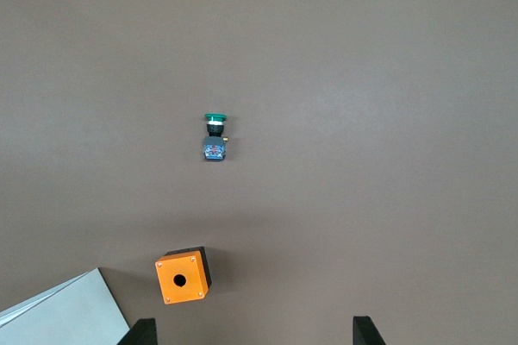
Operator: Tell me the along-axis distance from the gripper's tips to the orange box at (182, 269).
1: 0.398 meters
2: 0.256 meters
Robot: 1
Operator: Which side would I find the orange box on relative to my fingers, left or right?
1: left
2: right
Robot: 1
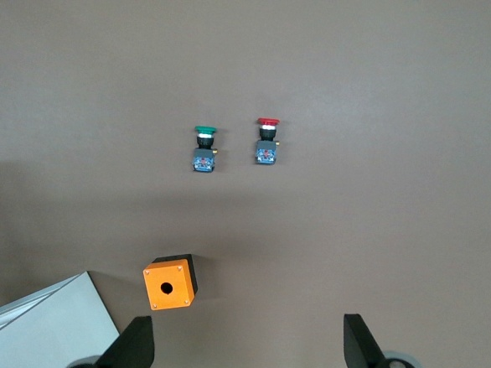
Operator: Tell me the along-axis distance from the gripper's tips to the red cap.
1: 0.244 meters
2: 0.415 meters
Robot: 2
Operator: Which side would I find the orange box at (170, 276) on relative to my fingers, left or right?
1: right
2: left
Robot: 2
